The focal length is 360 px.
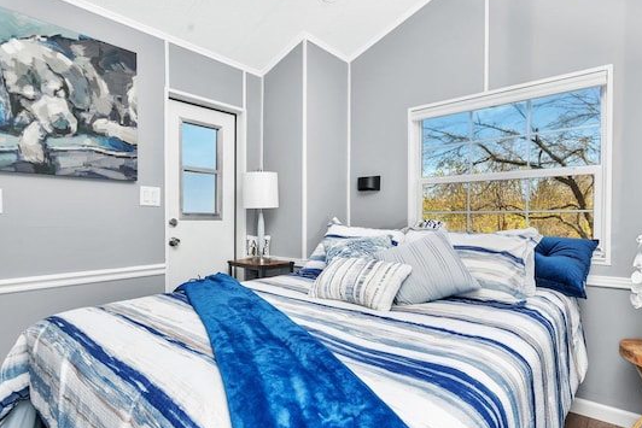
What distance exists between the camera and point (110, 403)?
0.99 metres

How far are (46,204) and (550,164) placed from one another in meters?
3.12

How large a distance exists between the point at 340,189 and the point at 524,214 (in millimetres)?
1507

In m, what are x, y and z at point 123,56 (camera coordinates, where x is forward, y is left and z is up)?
(2.54, 1.30, 1.04)

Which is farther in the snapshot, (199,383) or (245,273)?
(245,273)

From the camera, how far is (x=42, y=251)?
2228mm

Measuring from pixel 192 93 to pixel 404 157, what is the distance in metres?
1.74

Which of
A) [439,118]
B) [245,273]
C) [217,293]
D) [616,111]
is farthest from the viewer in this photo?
[245,273]

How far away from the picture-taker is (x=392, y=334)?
3.96ft

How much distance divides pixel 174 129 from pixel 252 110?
2.42 feet

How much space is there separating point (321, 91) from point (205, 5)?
3.38 feet

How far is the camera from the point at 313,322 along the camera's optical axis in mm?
1344

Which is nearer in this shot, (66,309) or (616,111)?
(616,111)

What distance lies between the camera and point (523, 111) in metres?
2.41

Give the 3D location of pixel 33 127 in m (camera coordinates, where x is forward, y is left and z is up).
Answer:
(2.17, 1.60, 0.48)

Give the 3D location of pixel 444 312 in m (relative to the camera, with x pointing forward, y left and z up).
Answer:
(1.48, -0.52, -0.42)

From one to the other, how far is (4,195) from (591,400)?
355cm

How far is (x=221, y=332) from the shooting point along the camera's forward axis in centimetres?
115

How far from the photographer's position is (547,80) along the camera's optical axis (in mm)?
2188

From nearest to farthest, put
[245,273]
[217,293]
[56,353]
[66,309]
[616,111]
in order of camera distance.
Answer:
[56,353]
[217,293]
[616,111]
[66,309]
[245,273]

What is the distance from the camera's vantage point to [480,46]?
2.48 m

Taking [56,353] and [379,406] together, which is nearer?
[379,406]

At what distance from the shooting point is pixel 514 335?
1191 millimetres
